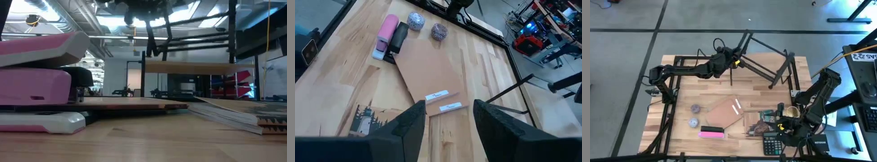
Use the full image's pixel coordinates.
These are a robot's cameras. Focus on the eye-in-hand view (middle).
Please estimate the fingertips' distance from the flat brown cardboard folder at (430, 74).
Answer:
13.7 in
